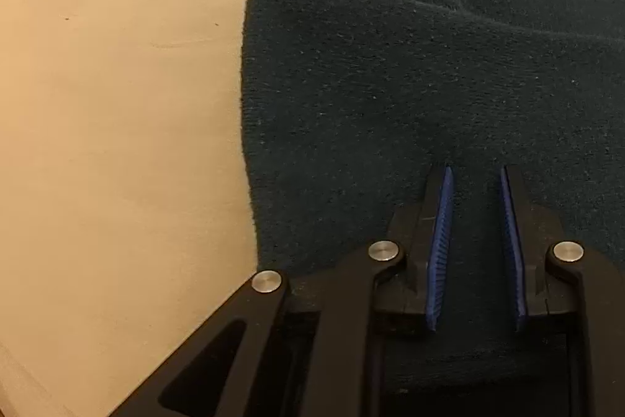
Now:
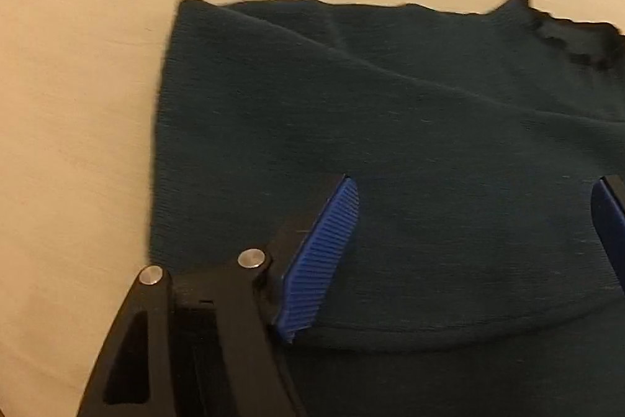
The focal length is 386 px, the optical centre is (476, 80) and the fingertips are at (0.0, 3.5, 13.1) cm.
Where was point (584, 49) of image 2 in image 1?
out of view
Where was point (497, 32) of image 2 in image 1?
out of view
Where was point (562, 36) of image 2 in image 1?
out of view
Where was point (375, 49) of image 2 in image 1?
[496, 2]
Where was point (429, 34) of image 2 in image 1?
out of view
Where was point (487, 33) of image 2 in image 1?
out of view
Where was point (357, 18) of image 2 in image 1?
out of view
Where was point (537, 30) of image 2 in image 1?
out of view
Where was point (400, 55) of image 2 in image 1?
[525, 5]
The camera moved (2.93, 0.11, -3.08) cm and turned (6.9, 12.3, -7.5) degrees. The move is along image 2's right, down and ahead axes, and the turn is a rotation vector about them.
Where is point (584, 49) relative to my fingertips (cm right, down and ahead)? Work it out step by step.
Match in image 1: out of view, so can't triangulate
Depth ~ 29.2 cm
Right of the camera ~ 8.5 cm
Down from the camera ~ -2.4 cm
From the fingertips = (right, down, depth) - fingertips = (8.5, -2.4, 29.2) - (0.0, 3.5, 13.1) = (8.5, -5.9, 16.1) cm
Between the fingers? no
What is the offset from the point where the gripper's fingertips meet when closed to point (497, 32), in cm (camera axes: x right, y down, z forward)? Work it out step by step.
Match in image 1: out of view, so can't triangulate
Depth ~ 25.2 cm
Right of the camera = (x - centre x) * depth / focal length = (497 - 476) * 25.2 / 386 = 1.4 cm
Down from the camera = (y - centre y) * depth / focal length = (32 - 80) * 25.2 / 386 = -3.1 cm
From the fingertips = (right, down, depth) - fingertips = (1.4, -3.1, 25.2) - (0.0, 3.5, 13.1) = (1.4, -6.6, 12.1) cm
Between the fingers? no
